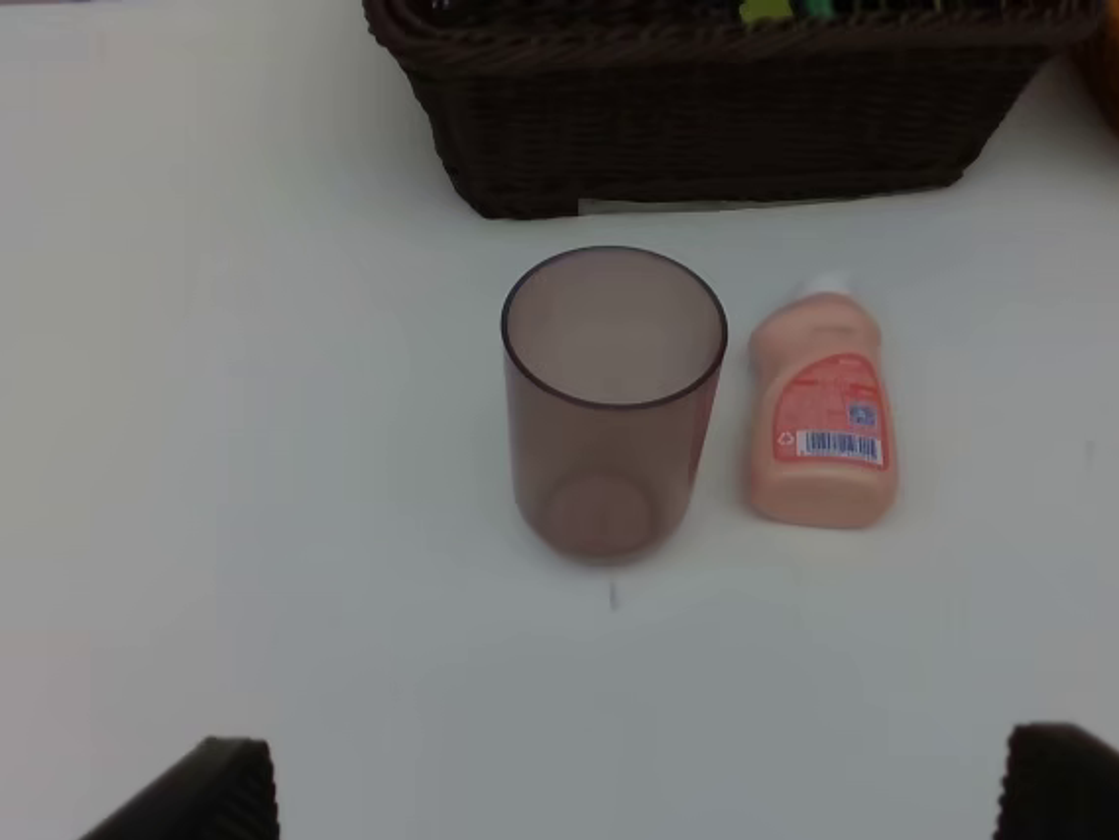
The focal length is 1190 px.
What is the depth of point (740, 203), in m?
0.540
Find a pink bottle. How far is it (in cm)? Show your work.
Pixel: (823, 463)
Edge pixels: (758, 405), (887, 405)
Span in the image = 887 - 758 = 129 px
Real span ≈ 4.7 cm
Distance from the camera = focal length · real span / span in the image = 1190 · 4.7 / 129 = 43.4 cm
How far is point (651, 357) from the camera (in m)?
0.375
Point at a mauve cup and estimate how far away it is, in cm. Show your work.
Pixel: (614, 333)
Edge pixels: (614, 248), (614, 559)
Span in the image = 559 - 248 = 311 px
Real span ≈ 10.7 cm
Distance from the camera = focal length · real span / span in the image = 1190 · 10.7 / 311 = 40.9 cm
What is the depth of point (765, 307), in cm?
50.5
